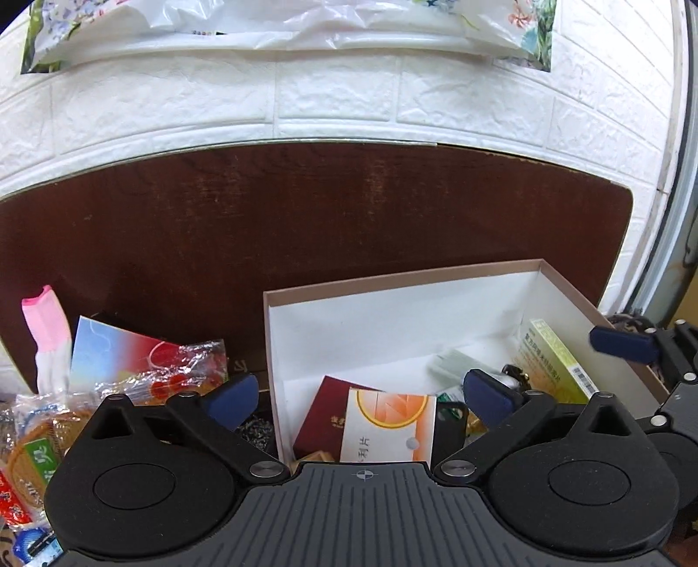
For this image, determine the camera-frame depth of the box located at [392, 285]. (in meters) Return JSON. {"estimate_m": 0.296}
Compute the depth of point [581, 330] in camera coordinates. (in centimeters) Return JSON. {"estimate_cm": 28.5}
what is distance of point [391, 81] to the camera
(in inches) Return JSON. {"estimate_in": 9.2}
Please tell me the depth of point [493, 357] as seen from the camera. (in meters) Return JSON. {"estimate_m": 0.368}
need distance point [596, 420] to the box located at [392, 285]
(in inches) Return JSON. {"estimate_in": 9.2}
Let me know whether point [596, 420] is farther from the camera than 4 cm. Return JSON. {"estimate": true}
